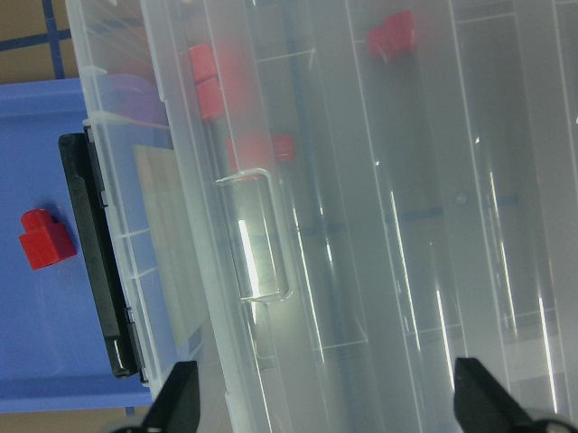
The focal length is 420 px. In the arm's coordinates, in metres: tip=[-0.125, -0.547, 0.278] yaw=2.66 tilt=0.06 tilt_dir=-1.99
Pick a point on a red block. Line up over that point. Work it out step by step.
Red block: pixel (47, 244)
Where the gripper would land: (306, 260)
Offset right in the image ≈ -0.253 m
Offset up in the image ≈ 0.024 m
Image right, in the arm's axes = (cos(yaw), sin(yaw)) = (cos(2.66), sin(2.66)) = (-0.886, 0.463)
Image up, in the arm's axes = (-sin(yaw), cos(yaw)) = (-0.463, -0.886)
Move = offset right × image right + offset up × image up = -0.253 × (-0.886, 0.463) + 0.024 × (-0.463, -0.886) = (0.213, -0.138) m
Goal = tip + move = (-0.125, -0.547) + (0.213, -0.138) = (0.088, -0.685) m
Length of the move = √(0.213² + (-0.138)²) = 0.254 m
Lined up to begin with (within 0.02 m)? 0.254 ≥ 0.02, so no
